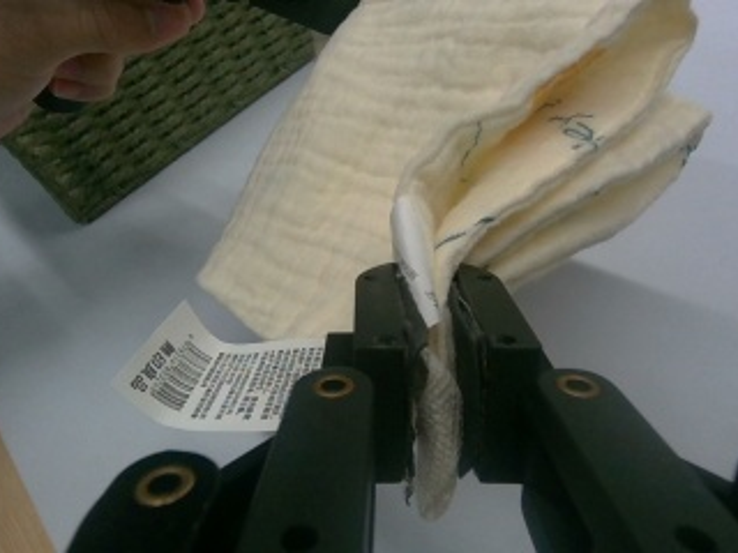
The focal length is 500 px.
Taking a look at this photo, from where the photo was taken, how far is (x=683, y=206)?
0.222 metres

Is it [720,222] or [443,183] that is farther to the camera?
[720,222]

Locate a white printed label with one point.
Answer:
(227, 376)

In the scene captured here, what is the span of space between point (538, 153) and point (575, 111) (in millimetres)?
15

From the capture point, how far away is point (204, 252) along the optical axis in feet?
0.967

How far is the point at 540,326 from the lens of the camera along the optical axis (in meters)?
0.204

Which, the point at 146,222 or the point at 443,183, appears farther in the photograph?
the point at 146,222

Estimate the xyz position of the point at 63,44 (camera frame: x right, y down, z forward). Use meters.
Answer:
(-0.104, -0.079, 0.172)

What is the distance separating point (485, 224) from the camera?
0.104 meters

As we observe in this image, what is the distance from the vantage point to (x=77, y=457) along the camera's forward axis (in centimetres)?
22.7

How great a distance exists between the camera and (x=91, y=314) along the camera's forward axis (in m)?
0.285

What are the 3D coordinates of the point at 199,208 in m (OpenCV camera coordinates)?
(-0.108, -0.044, 0.323)

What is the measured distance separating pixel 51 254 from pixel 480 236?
324 millimetres

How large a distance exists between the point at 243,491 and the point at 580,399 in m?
0.045

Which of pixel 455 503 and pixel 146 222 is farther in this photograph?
pixel 146 222

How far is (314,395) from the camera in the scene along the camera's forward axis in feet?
0.225

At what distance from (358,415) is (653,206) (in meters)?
0.214

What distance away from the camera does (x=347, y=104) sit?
0.179 m
